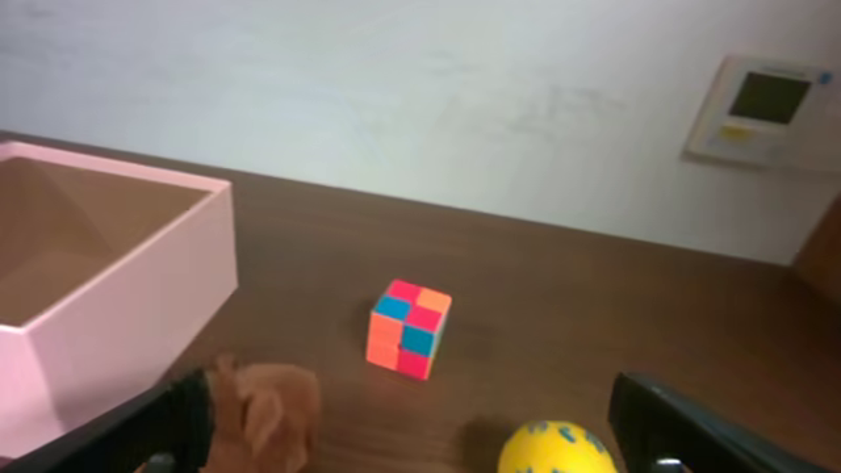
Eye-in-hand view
The ball is staying where it is; to get the cube near [410, 310] there, must it go farther from the camera or closer to it?
Answer:
closer
Horizontally in the photo, is the path from the ball to the cube near [410, 310] to the right or to the left?
Answer:
left
With fingers that open to 8 cm, is the cube near [410, 310] too wide for the gripper to close around it? Return a boolean.
Answer:
false
On screen, must the ball move down or up to reach the cube near [410, 310]?
Answer:
up
